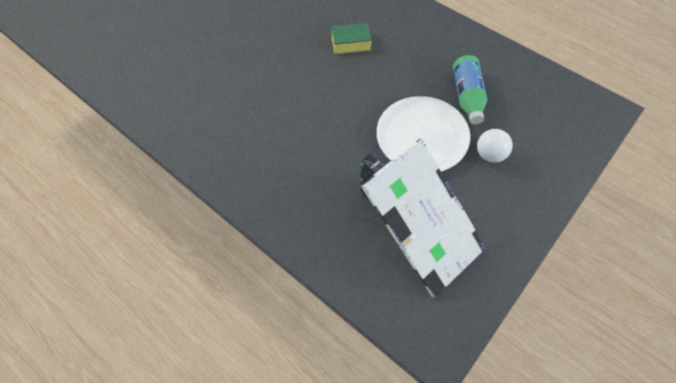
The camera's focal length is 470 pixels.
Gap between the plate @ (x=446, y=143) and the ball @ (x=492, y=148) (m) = 0.018 m
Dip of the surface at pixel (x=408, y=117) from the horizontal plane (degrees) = 0°
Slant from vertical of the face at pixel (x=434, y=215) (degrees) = 51°
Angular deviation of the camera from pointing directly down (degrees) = 29°
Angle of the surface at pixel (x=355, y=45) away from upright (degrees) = 1°
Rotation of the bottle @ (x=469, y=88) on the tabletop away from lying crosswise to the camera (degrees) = 89°
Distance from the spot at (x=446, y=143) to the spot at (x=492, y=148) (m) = 0.110 m
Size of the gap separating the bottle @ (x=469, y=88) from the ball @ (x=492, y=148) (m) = 0.038 m
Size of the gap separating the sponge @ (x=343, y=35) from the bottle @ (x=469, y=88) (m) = 0.209 m
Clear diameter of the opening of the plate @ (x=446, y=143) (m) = 0.199 m
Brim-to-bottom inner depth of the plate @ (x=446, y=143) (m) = 0.017 m
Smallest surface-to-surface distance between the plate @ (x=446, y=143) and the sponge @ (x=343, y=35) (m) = 0.188 m
